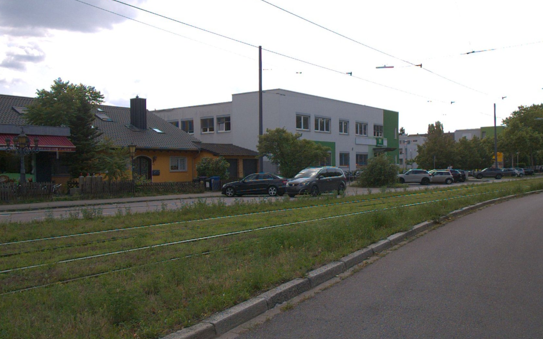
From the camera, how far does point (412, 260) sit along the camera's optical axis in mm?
8307

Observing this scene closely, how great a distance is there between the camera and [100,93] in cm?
3615

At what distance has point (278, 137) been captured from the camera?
123 ft

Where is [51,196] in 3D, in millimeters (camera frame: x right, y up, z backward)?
(-11887, -1375, -28642)

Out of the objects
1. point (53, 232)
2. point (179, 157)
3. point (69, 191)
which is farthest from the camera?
point (179, 157)

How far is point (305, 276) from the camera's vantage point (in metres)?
6.64

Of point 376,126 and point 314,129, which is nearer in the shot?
point 314,129

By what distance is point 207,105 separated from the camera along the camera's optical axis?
5921 cm

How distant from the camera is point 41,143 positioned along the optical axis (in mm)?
31352

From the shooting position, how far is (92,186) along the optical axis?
30.6 m

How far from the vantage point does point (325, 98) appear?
60170mm

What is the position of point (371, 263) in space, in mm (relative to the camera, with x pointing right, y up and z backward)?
(1526, -1377, -7986)

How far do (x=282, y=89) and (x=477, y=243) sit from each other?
4453 cm

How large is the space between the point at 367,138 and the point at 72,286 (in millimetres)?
63820

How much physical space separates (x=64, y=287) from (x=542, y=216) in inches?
530

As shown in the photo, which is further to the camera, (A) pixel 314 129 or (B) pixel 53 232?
(A) pixel 314 129

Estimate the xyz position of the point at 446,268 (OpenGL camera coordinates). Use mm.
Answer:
(2583, -1401, -7666)

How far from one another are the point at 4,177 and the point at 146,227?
854 inches

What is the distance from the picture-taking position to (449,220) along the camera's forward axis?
14.2 meters

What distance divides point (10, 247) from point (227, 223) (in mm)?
5286

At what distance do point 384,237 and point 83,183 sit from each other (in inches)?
1039

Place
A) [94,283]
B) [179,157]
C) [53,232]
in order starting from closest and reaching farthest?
[94,283] → [53,232] → [179,157]

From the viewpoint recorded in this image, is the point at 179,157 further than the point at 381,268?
Yes
